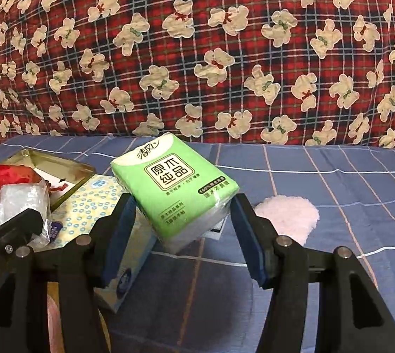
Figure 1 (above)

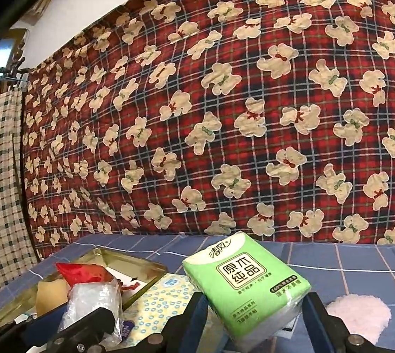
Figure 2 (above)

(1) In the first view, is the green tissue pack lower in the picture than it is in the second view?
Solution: no
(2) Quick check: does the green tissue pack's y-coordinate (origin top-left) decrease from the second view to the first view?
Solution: yes
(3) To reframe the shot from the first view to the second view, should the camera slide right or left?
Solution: left
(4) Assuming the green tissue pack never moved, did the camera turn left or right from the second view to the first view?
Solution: right
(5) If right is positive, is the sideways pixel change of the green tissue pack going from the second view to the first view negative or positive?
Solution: negative
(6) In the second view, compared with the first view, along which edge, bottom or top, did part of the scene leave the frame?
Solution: bottom
